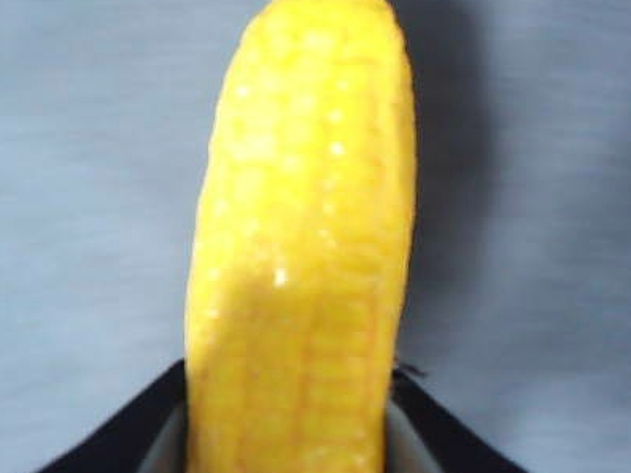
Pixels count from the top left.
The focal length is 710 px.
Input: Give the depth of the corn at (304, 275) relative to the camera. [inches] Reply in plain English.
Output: Roughly 3.9 in from the viewpoint.
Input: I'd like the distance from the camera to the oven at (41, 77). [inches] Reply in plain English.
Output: I'd need a view that shows the oven, and this one doesn't.
